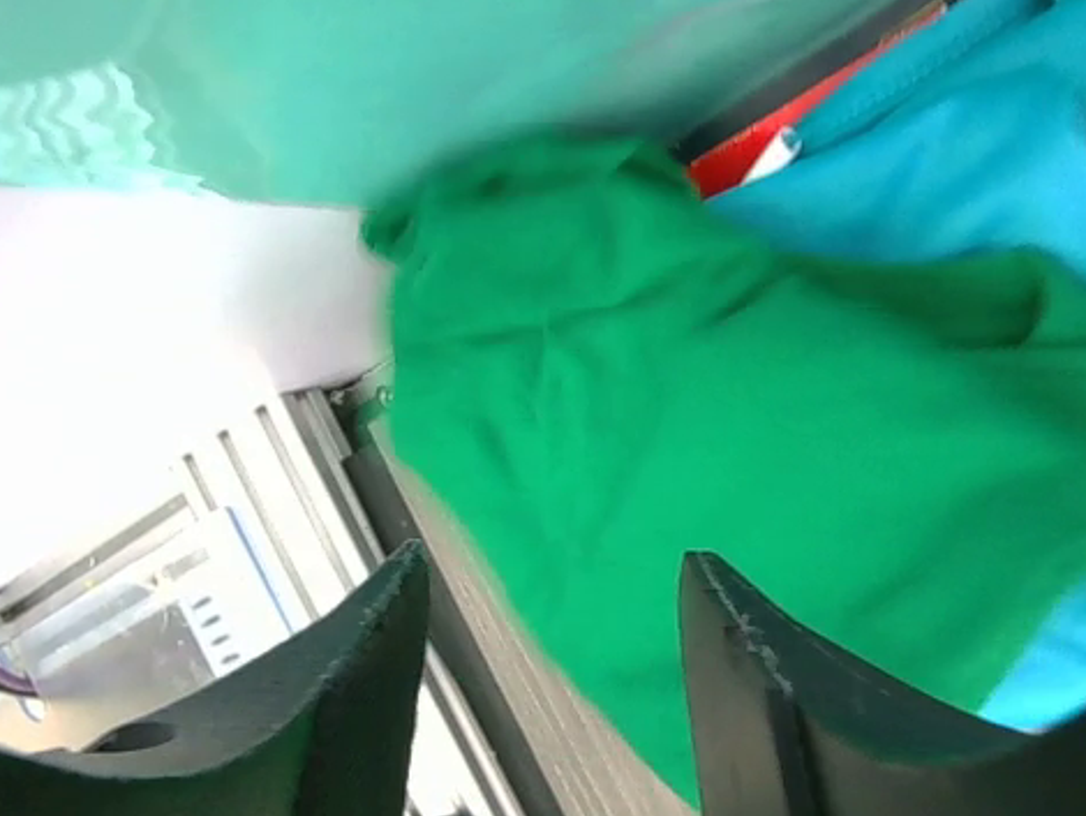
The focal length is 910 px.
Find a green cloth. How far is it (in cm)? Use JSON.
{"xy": [634, 387], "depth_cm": 25.1}
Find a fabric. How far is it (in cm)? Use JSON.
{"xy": [1008, 125], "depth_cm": 21.4}
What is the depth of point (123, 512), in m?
0.49
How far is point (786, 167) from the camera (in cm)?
24.1
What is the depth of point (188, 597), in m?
0.48
